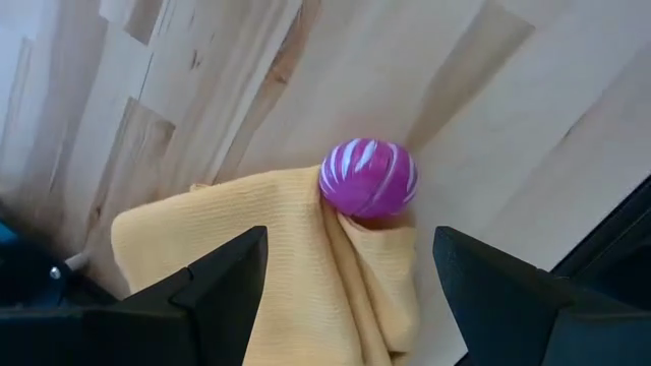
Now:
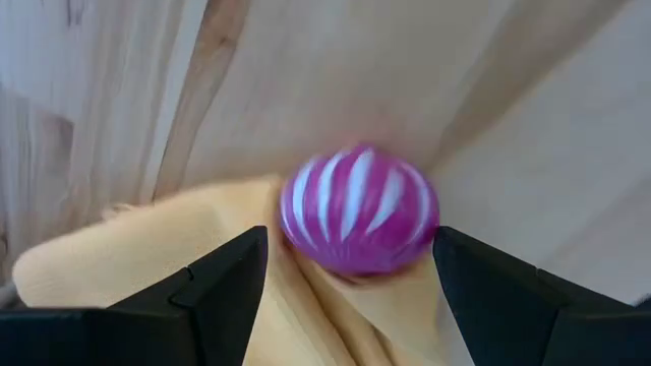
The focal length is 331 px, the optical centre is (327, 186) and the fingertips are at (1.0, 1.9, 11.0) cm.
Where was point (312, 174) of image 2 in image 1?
[338, 151]
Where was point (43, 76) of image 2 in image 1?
[166, 97]
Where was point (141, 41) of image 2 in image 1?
[231, 78]
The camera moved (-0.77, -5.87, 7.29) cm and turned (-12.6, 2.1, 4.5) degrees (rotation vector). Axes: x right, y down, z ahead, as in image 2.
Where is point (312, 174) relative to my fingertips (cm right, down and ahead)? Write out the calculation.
In image 1: (338, 151)
Lens distortion: small
Without the rotation = (338, 151) rotated by (12.6, -2.1, -4.5) degrees = (320, 74)
Parallax in y = 74 - 174 = -100 px
Pixels from centre = 74 - 186 = -112 px
Depth = (focal length × move down - pixels from centre × move ahead) / parallax = (331 × (-5.87) - (-112) × 7.29) / (-100) = (-1942.97 - (-816.48)) / (-100) = -1126.49 / (-100) = 11.3 cm
Right of the camera = (x - centre x) × depth / focal length = (312 - 327) × 11.3 / 331 = -0.5 cm
Down from the camera = (y - centre y) × depth / focal length = (174 - 186) × 11.3 / 331 = -0.4 cm
Offset = (right, down, depth) - fingertips = (-0.5, -0.4, 11.3) - (1.0, 1.9, 11.0) = (-1.5, -2.3, 0.3) cm
Would the fingertips close on that exact spot? no
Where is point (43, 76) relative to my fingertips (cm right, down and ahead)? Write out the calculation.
In image 1: (166, 97)
Lens distortion: small
Without the rotation = (166, 97) rotated by (12.6, -2.1, -4.5) degrees = (126, 25)
Parallax in x = 126 - 43 = 83 px
Pixels from centre = 126 - 327 = -201 px
Depth = (focal length × move right - pixels from centre × move ahead) / parallax = (331 × (-0.77) - (-201) × 7.29) / 83 = (-254.87 - (-1465.29)) / 83 = 1210.42 / 83 = 14.6 cm
Right of the camera ≈ -12.7 cm
Down from the camera ≈ -5.0 cm
Offset = (right, down, depth) - fingertips = (-12.7, -5.0, 14.6) - (1.0, 1.9, 11.0) = (-13.7, -6.9, 3.6) cm
Would the fingertips close on that exact spot? no
